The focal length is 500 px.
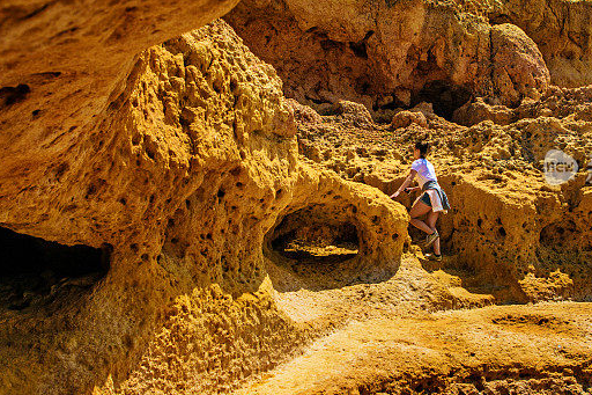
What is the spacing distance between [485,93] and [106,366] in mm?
9924

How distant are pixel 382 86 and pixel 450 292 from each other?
5.82 m

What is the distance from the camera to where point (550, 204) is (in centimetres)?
686

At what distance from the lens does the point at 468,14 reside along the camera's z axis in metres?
11.1

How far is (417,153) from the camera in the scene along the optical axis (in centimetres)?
663

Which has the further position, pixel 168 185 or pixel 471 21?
pixel 471 21

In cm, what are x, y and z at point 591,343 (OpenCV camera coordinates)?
(305, 150, 502)

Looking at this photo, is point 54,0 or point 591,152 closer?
point 54,0

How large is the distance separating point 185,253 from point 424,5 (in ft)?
28.0

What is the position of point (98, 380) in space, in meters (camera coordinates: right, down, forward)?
(-1.21, 1.12, 3.29)

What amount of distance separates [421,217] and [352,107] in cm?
280

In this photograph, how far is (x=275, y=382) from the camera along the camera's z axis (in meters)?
4.19

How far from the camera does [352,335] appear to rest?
502cm

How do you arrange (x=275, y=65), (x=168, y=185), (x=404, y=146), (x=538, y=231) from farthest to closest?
1. (x=275, y=65)
2. (x=404, y=146)
3. (x=538, y=231)
4. (x=168, y=185)

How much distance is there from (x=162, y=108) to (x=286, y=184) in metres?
1.57

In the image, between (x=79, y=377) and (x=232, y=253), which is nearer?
(x=79, y=377)

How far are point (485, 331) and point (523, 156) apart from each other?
11.9ft

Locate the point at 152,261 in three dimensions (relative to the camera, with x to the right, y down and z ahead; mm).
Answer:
(-1056, 463, 3852)

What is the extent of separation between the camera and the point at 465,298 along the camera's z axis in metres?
6.10

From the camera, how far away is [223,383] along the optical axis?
4.07 meters

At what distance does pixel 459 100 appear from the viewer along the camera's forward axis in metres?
11.4

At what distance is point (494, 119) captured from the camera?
9.28m

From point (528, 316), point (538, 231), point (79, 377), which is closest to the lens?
point (79, 377)
